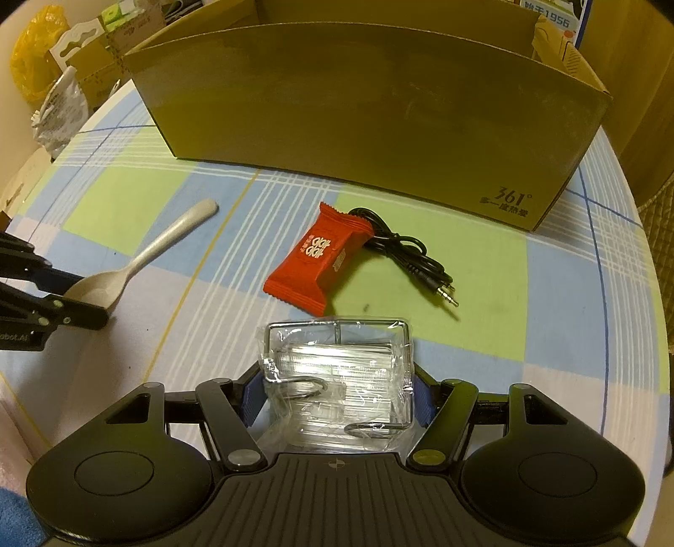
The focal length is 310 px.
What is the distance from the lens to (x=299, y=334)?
0.442ft

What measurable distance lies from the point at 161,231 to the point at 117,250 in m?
0.05

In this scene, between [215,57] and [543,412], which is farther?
[215,57]

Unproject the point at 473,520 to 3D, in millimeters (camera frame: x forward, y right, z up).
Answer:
(38, 23, -38)

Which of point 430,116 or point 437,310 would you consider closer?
point 430,116

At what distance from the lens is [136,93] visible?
36.5 cm

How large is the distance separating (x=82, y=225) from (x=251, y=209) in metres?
0.20

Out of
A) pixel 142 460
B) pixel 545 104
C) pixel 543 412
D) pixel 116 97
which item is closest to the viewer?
pixel 142 460

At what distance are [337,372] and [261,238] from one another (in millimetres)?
123

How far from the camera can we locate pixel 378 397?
0.400ft

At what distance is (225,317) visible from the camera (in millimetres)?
189

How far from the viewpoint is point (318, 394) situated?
0.409 ft

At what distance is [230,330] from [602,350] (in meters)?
0.25

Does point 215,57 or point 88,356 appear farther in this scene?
point 88,356

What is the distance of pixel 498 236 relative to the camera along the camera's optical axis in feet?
0.67

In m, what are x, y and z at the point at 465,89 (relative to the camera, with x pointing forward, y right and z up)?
(0.129, 0.067, 0.104)

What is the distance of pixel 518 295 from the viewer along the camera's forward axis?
18.4 centimetres

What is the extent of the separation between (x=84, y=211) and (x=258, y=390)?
30.3cm

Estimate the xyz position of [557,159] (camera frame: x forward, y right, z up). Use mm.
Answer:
(140, 130, 77)

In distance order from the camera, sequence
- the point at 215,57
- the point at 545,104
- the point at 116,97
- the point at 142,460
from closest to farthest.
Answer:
the point at 142,460 → the point at 545,104 → the point at 215,57 → the point at 116,97

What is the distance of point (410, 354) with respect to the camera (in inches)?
4.99

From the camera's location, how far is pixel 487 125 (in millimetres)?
143

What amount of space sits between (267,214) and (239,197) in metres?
0.03
